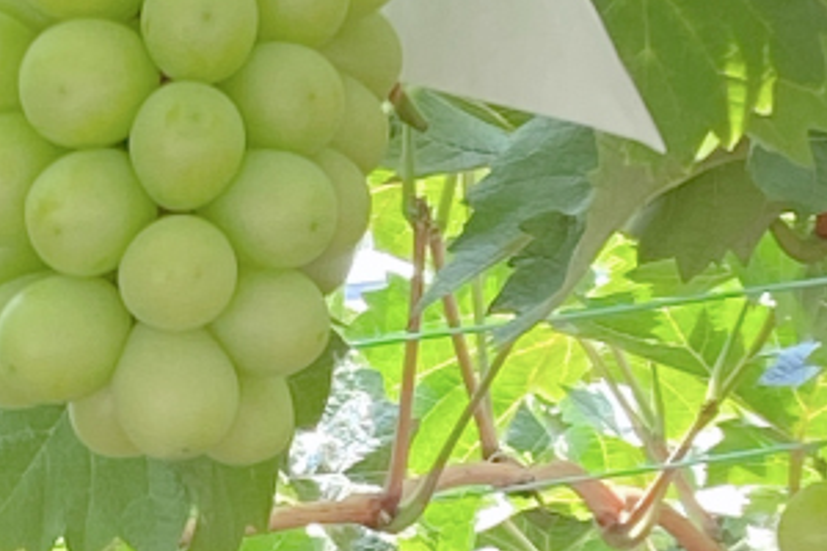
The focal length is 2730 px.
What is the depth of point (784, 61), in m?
0.689
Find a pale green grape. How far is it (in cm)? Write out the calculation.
Position in the image: (62, 337)
Edges: (4, 373), (119, 301)
Size in pixels = sqrt((119 - 4)^2 + (373 - 301)^2) = 136 px
Real size ≈ 2.9 cm
Depth = focal length * real size / size in pixels = 2730 * 2.9 / 136 = 58.2 cm
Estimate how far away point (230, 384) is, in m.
0.579
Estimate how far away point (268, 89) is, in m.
0.580
